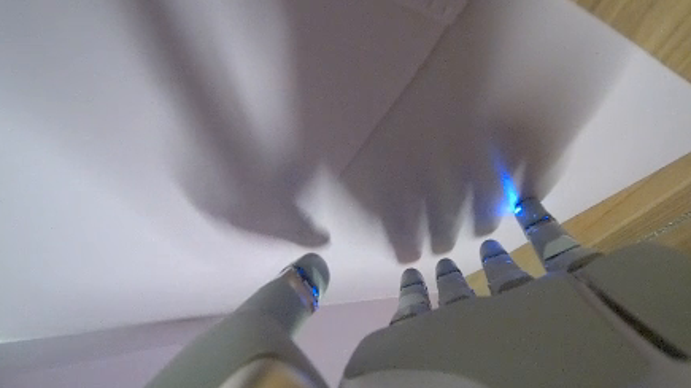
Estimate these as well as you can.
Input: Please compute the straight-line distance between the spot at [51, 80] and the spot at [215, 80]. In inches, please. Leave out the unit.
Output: 1.1
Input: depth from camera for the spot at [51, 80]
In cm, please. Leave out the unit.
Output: 7.5
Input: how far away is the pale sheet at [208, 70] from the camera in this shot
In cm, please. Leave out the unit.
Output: 7.7
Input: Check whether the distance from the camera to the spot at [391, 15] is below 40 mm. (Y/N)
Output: N
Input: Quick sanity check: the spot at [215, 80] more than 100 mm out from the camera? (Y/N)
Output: N
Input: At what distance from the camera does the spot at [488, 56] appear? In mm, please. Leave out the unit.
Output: 82
